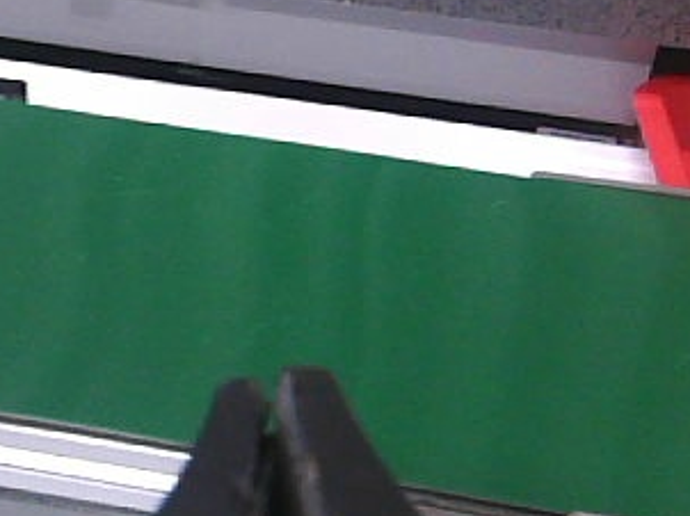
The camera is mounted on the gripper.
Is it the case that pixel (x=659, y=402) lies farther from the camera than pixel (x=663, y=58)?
No.
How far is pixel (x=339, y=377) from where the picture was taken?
28.5 centimeters.
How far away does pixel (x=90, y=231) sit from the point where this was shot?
32.5 centimeters.
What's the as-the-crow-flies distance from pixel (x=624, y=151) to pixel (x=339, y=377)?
31.0 centimeters.
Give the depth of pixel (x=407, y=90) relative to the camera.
56.6 centimeters.
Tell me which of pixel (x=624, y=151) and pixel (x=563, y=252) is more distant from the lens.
Pixel (x=624, y=151).
